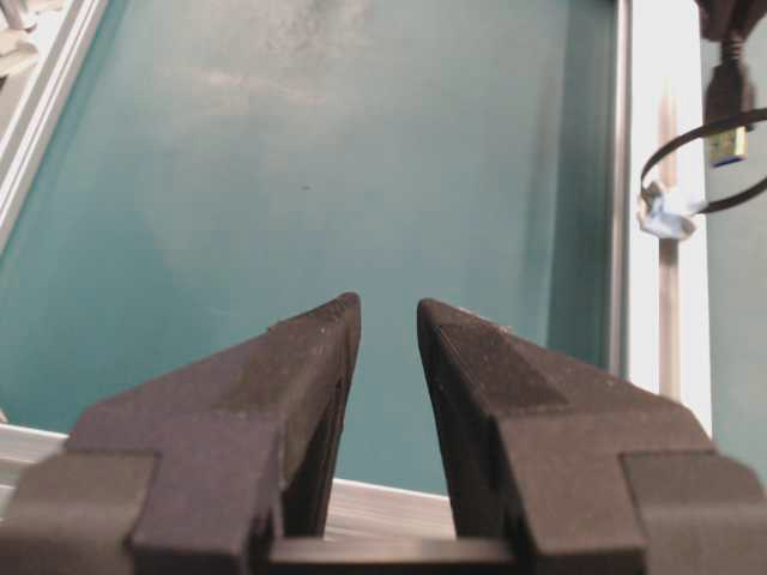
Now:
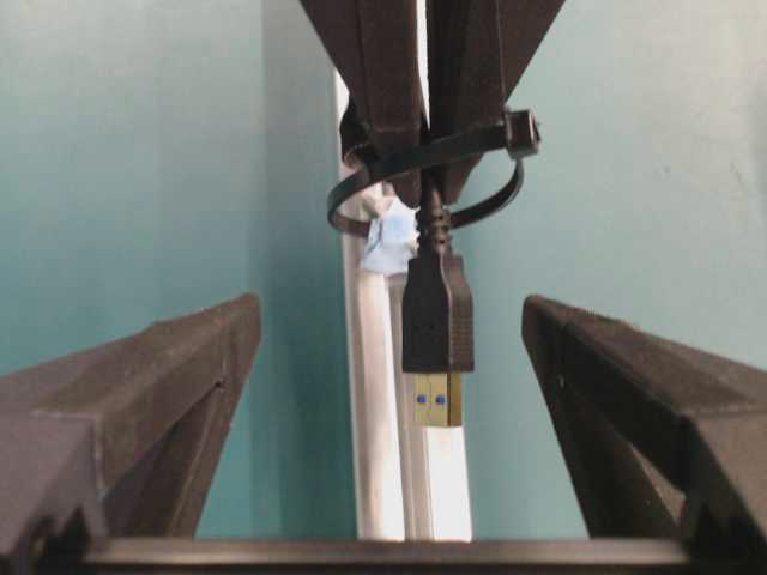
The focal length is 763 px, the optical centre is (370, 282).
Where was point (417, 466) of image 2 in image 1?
[670, 373]
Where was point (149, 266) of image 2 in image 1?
[465, 218]
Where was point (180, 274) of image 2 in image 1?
[486, 228]
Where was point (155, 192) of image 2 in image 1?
[475, 172]
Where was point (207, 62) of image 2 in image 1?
[521, 99]
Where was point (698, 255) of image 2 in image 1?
out of view
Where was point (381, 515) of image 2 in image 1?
hidden
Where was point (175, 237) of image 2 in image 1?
[486, 204]
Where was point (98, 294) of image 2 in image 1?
[427, 229]
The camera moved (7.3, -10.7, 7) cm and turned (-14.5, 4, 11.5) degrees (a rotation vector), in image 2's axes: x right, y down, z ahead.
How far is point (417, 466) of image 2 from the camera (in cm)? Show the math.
In image 1: (670, 373)
Lens distortion: small
Corrected for the turn = (670, 373) rotated by (14.5, -4, -11.5) degrees = (606, 124)
Disparity in y = 124 - 466 = -342 px
Pixels from centre = 124 - 282 = -158 px
Depth = (focal length · move down - pixels from centre · move ahead) / disparity = (763 · (-10.7) - (-158) · 7) / (-342) = (-8164.1 - (-1106)) / (-342) = -7058.1 / (-342) = 20.6 cm
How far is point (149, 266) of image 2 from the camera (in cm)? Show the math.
In image 1: (465, 218)
Lens distortion: small
Corrected for the turn = (465, 218) rotated by (14.5, -4, -11.5) degrees = (380, 3)
Disparity in y = 3 - 266 = -263 px
Pixels from centre = 3 - 282 = -279 px
Depth = (focal length · move down - pixels from centre · move ahead) / disparity = (763 · (-10.7) - (-279) · 7) / (-263) = (-8164.1 - (-1953)) / (-263) = -6211.1 / (-263) = 23.6 cm
